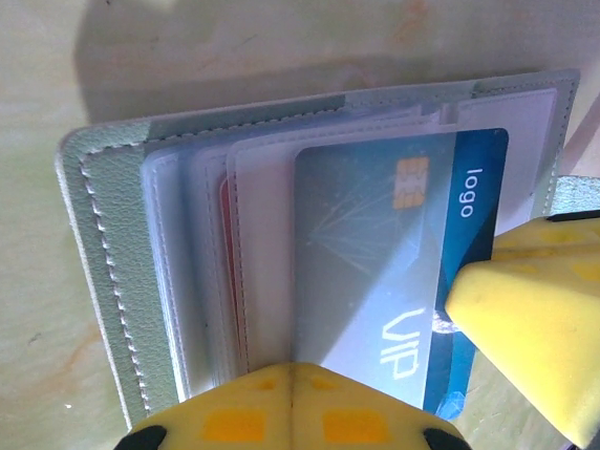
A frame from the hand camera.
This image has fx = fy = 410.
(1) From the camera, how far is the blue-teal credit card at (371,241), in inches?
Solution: 3.6
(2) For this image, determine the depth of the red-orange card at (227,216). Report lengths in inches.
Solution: 2.8
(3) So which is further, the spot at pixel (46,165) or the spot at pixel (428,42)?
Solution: spot at pixel (428,42)
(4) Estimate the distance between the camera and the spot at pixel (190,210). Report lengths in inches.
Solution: 2.7
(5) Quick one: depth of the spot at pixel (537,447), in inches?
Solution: 11.8
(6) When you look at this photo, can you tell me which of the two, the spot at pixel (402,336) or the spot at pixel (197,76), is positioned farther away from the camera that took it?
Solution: spot at pixel (402,336)
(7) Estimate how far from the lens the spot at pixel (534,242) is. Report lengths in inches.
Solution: 4.3
